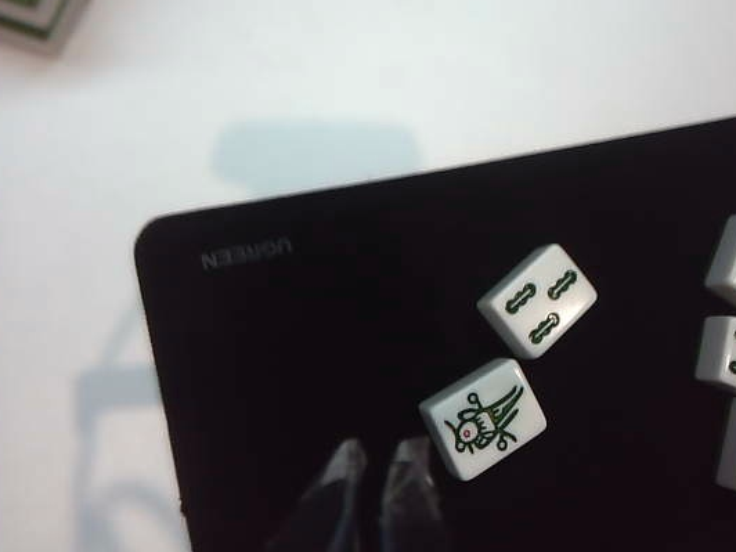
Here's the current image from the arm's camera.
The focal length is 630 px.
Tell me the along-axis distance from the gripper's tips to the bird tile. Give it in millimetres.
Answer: Estimated 120 mm.
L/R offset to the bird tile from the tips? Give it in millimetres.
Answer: Roughly 27 mm to the right for the bird tile.
